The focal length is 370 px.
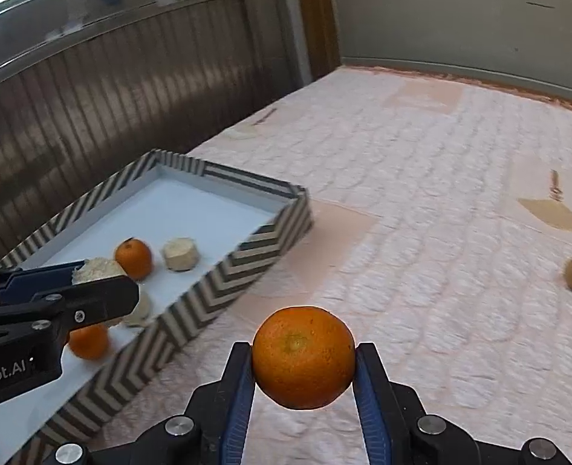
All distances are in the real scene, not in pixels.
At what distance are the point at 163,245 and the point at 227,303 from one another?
104 millimetres

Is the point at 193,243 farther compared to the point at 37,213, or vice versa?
the point at 37,213

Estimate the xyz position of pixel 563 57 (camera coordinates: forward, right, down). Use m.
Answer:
(0.509, 0.524, -0.351)

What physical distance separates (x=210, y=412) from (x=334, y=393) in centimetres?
4.1

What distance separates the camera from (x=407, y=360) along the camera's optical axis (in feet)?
0.634

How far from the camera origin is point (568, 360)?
6.45 inches

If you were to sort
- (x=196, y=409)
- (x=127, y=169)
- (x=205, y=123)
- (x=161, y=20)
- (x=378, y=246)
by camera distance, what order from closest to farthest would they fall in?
(x=196, y=409), (x=378, y=246), (x=127, y=169), (x=161, y=20), (x=205, y=123)

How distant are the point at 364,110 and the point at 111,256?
1.203 feet

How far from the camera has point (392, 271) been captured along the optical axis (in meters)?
0.247

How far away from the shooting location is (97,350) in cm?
22.0

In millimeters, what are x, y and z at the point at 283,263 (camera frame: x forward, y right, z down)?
(273, -2, 23)

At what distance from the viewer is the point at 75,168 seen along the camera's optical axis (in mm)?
485

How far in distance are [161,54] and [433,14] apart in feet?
1.773

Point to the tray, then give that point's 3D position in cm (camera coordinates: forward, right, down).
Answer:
[234,276], at (24.2, -3.4, 2.8)

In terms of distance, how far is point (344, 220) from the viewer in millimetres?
302

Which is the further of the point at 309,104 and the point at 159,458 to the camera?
the point at 309,104

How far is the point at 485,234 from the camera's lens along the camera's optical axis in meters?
0.261

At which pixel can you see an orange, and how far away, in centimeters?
(303, 357), 10.4 centimeters

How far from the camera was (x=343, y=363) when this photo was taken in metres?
0.106
